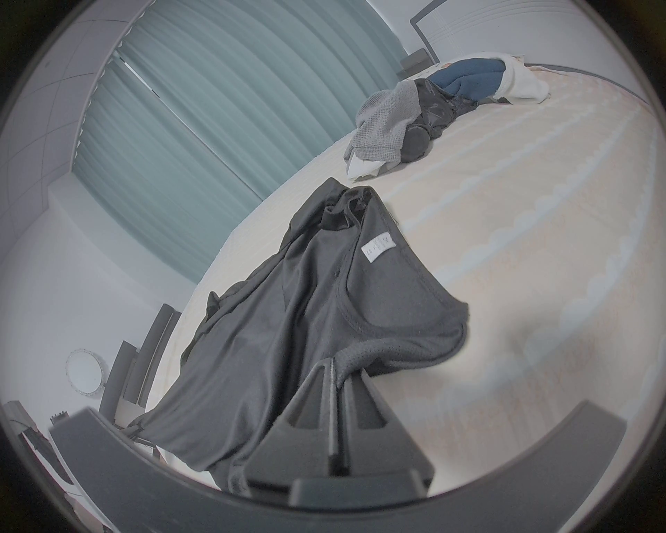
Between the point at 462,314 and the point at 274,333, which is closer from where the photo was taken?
the point at 462,314

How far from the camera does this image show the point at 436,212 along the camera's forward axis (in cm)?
16.2

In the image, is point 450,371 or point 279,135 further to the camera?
point 279,135

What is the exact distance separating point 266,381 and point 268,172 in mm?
1567

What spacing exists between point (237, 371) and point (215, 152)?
167.2 cm

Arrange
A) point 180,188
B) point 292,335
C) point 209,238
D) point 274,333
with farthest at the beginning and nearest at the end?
point 209,238 → point 180,188 → point 274,333 → point 292,335

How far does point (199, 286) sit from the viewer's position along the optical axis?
867mm

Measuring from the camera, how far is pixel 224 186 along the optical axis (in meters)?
1.358

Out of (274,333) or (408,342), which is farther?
(274,333)

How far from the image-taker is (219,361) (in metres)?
0.224

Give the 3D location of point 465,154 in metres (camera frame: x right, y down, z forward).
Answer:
(0.179, -0.151, 0.182)

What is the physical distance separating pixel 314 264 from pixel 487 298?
0.182 m

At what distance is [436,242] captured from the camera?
142 mm

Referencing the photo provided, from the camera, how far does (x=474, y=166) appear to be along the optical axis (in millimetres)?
160

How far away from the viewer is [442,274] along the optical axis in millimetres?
123

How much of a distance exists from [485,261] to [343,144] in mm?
866

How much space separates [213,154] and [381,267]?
5.629 feet

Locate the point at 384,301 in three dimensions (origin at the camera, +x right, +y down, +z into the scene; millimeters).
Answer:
(42, 27, 139)

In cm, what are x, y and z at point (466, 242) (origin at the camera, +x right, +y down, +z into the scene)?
(10.8, -1.9, 12.3)

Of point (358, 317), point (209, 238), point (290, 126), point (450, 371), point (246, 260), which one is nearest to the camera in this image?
point (450, 371)

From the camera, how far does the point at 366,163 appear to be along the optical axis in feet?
0.915

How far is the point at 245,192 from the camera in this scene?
4.671ft

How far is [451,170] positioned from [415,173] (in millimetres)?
55
